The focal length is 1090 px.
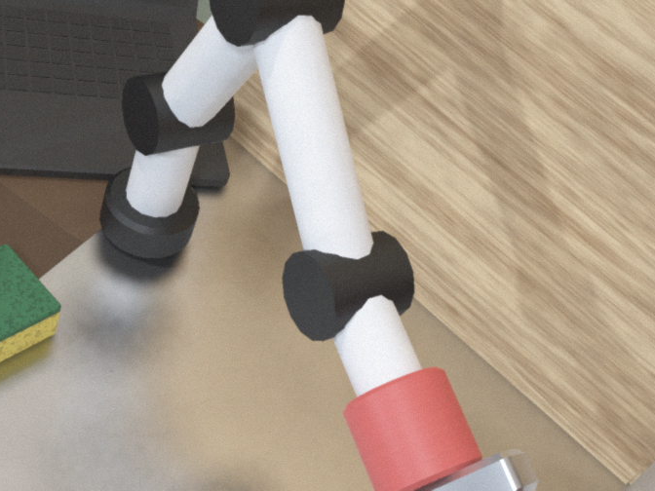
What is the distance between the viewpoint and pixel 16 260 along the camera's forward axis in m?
0.780

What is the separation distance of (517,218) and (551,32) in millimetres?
150

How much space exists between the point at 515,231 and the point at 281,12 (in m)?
0.283

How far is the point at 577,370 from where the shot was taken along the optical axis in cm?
84.0

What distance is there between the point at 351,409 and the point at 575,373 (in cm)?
26.8

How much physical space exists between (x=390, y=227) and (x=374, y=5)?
188 mm

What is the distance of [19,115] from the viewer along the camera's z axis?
35.53 inches

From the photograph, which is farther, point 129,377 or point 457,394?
point 457,394

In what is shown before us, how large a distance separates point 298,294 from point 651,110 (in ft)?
0.848

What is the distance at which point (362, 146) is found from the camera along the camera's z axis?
88.5 centimetres

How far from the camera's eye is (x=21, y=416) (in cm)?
73.9

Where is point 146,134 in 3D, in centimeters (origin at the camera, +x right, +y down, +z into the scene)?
(-12.7, -7.8, 77.3)

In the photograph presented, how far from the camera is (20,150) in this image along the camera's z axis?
878 mm

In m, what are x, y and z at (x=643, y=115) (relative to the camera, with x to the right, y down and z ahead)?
(0.207, -0.085, 0.710)

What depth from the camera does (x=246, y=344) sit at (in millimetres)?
836

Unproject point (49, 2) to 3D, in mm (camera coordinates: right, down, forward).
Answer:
(-255, -223, 1007)

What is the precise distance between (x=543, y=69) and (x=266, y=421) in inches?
12.52

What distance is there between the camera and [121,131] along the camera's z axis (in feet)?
3.041

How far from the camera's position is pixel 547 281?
821 millimetres
